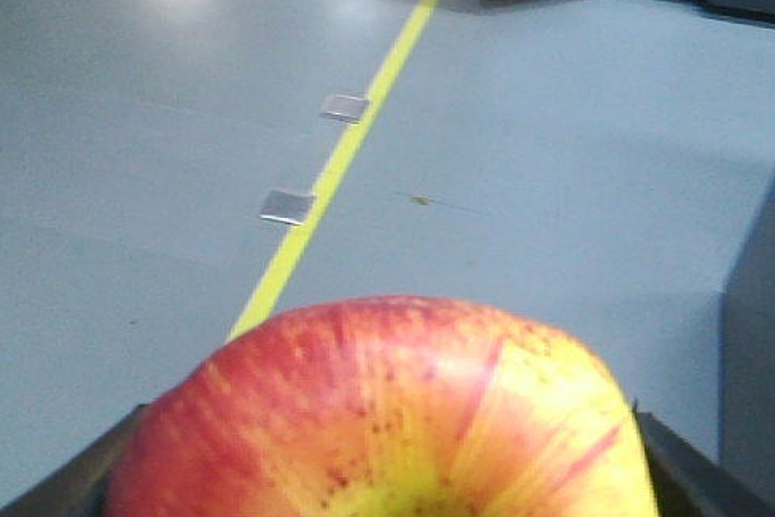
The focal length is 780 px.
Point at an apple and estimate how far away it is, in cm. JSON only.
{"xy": [393, 485], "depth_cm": 9.1}
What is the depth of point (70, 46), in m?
2.460
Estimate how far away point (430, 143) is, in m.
2.129
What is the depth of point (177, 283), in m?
1.763
